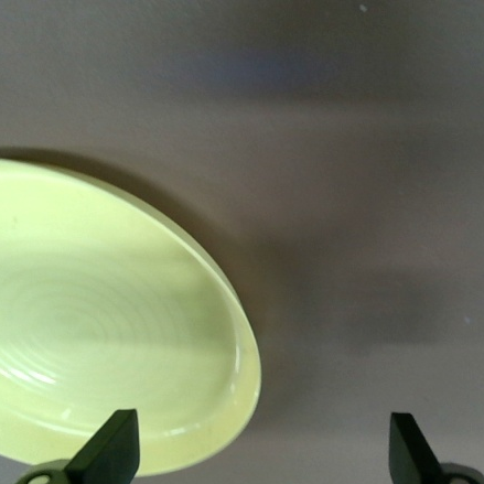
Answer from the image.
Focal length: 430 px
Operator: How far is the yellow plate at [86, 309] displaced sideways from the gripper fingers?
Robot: 8.6 cm left or so.
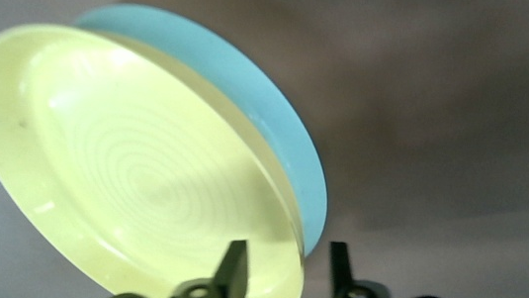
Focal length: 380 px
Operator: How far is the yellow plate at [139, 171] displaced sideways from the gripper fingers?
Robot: 8.1 cm left or so.
